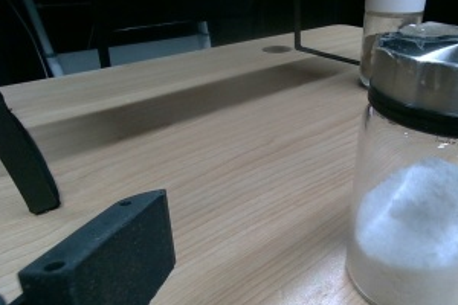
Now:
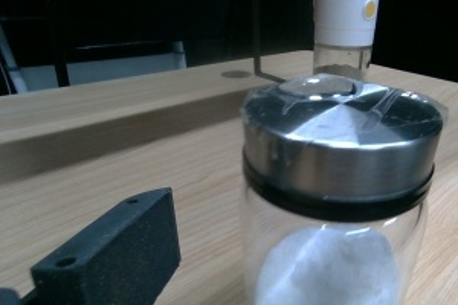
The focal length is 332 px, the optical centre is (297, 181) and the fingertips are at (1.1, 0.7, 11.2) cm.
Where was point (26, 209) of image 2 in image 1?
[119, 170]
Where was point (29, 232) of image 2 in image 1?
[128, 188]
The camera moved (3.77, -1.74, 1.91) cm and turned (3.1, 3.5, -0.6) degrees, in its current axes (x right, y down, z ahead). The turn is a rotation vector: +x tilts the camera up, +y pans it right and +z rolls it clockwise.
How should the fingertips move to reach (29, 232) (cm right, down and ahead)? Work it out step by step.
Match in image 1: (128, 188)
Lens distortion: small
With the camera's turn undone = (128, 188) rotated by (-3.1, -3.5, 0.6) degrees = (101, 205)
Parallax in x = 101 - 29 = 72 px
Pixels from centre = 101 - 297 = -196 px
Depth = (focal length × move right - pixels from centre × move ahead) / parallax = (332 × 3.77 - (-196) × 1.91) / 72 = (1251.64 - (-374.36)) / 72 = 1626 / 72 = 22.6 cm
Right of the camera ≈ -18.5 cm
Down from the camera ≈ 3.5 cm
Offset = (right, down, depth) - fingertips = (-18.5, 3.5, 22.6) - (1.1, 0.7, 11.2) = (-19.6, 2.8, 11.4) cm
If I closed now, would that point be between the fingertips? no
